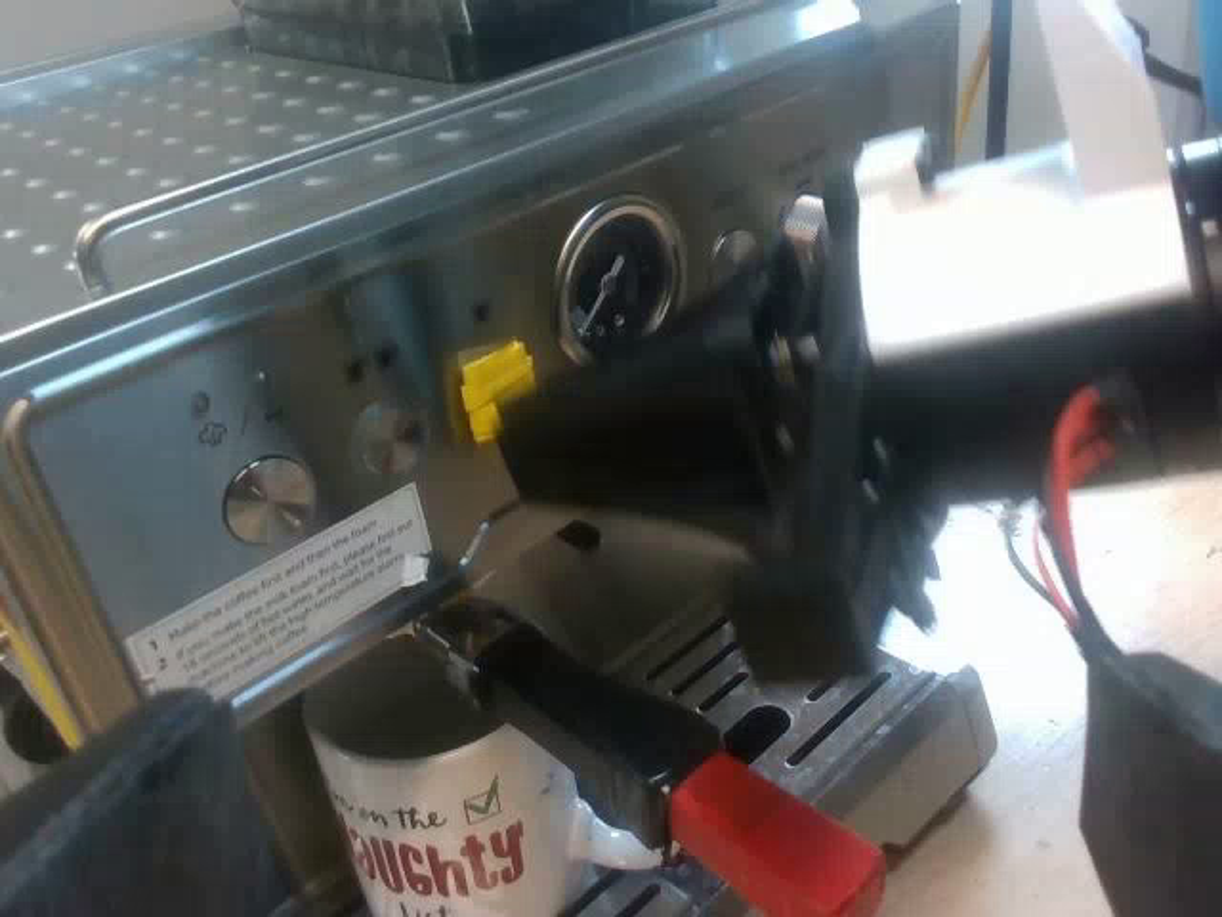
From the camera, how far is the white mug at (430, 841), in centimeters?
35.9 cm
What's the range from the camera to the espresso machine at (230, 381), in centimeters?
22.2 cm
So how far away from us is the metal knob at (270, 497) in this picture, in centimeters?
23.7 cm
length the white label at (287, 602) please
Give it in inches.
2.6 in
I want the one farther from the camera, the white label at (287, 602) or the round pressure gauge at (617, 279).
the round pressure gauge
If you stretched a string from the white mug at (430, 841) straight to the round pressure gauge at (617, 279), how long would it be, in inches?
7.3 in
